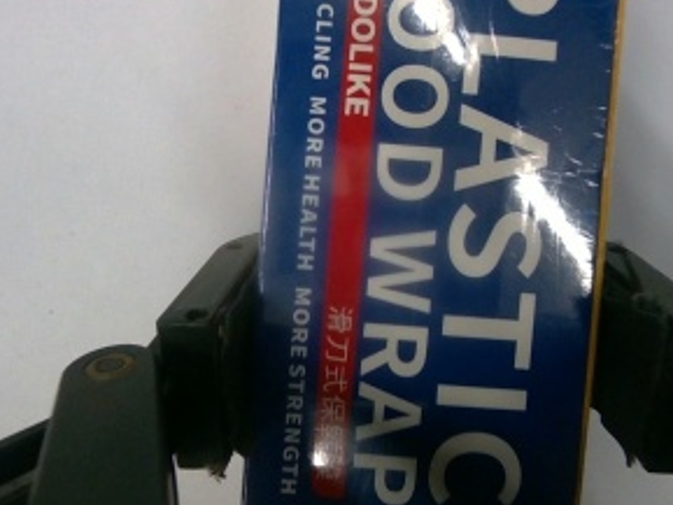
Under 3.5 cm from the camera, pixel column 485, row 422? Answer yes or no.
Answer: No.
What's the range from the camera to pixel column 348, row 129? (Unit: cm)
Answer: 6.5 cm.
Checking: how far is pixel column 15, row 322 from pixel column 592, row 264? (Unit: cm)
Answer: 14.0 cm.
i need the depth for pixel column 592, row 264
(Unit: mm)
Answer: 63 mm.
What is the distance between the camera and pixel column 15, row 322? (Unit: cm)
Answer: 13.8 cm.
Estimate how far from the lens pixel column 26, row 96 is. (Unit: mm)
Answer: 134 mm.
